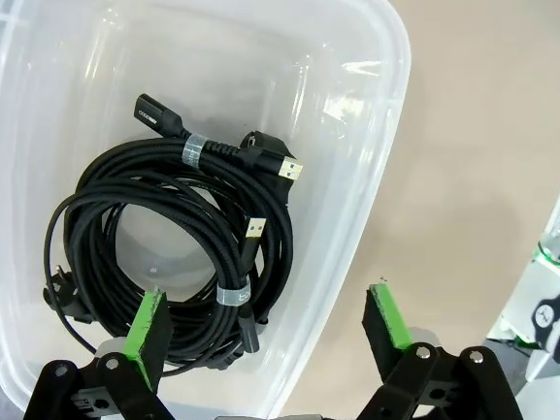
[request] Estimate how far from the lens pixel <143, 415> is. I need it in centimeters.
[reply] 7.3
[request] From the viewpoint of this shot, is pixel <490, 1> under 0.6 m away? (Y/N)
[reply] Y
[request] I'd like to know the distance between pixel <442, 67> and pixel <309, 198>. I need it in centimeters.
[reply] 16.8
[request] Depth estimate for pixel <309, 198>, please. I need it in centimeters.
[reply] 29.0
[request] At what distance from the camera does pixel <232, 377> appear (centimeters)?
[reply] 35.1
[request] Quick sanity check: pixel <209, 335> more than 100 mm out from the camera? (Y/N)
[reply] Y
